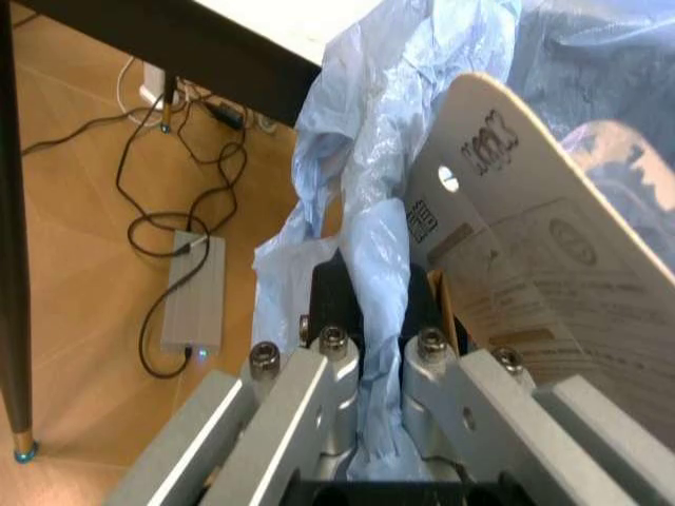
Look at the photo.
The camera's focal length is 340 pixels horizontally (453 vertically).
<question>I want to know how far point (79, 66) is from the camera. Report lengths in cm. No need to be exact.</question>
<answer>I'd say 108 cm.</answer>
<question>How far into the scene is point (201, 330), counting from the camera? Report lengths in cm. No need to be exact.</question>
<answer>Point (201, 330) sits about 82 cm away.</answer>
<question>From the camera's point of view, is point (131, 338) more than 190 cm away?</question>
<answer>No</answer>
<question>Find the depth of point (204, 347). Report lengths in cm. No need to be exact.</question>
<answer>Roughly 82 cm.</answer>
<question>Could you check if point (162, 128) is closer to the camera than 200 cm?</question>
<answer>Yes</answer>
